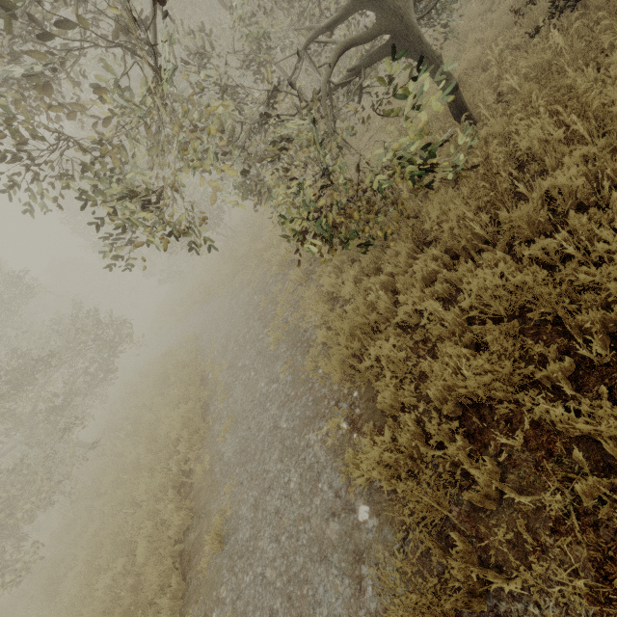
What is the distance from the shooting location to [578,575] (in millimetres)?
1954

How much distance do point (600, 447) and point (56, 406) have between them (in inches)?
522

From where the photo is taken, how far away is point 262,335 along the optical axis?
805cm

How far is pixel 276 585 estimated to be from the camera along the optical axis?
3559 mm

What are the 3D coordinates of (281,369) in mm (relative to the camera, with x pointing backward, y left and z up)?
(-6219, 554, -1234)

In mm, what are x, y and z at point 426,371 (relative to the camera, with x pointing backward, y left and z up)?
(-3652, -1398, -748)

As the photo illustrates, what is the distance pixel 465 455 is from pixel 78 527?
37.8ft

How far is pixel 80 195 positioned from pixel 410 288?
179 inches

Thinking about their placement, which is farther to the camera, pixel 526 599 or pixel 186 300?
pixel 186 300

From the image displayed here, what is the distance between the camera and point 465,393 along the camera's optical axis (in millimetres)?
2721

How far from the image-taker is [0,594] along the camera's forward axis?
7.32 m

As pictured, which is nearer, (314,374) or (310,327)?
(314,374)

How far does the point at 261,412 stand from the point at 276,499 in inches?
71.2

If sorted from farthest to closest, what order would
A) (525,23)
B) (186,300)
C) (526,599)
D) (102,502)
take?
(186,300) → (102,502) → (525,23) → (526,599)

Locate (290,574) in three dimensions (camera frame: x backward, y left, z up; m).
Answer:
(-3.50, 0.20, -3.01)

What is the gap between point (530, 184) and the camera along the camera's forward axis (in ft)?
13.3

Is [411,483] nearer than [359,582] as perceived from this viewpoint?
Yes

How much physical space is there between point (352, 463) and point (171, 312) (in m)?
20.0

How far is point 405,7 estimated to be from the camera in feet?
15.0

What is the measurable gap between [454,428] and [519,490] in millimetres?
613

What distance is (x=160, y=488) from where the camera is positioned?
672 centimetres

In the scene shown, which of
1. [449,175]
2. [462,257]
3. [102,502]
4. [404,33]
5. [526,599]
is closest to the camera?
[526,599]

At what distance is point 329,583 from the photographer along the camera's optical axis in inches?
122
